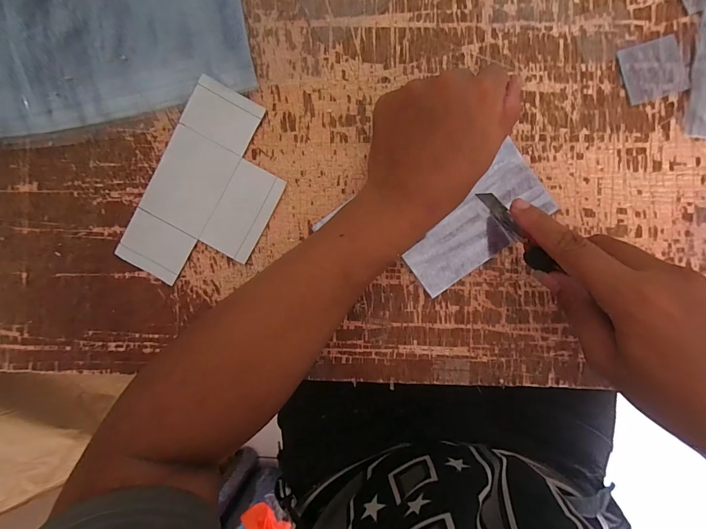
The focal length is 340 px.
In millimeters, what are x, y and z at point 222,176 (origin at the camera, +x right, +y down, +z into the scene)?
(-110, -74, 290)

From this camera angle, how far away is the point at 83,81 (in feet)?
0.962

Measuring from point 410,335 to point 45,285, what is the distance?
12.68 inches

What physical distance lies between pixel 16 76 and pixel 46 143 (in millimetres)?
56

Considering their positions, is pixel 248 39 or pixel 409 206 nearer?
pixel 409 206

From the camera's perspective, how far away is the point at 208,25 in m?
0.292

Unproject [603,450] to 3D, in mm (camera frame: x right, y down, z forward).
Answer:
(341, 253, 469)

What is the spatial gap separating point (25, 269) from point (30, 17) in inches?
8.44

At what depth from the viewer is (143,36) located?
290 mm

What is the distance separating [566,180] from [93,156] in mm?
403

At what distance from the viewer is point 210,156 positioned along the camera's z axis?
0.290 m

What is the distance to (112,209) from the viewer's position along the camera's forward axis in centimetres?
30.1

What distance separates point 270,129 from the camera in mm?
293

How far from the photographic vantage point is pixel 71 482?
21.0 centimetres

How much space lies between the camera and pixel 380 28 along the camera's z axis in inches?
11.48

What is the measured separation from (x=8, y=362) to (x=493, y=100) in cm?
45.1

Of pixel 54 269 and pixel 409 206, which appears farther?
pixel 54 269

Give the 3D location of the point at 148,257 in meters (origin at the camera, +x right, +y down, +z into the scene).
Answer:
(-0.176, -0.006, 0.297)

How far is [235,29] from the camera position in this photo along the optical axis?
293mm

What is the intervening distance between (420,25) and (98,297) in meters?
0.364
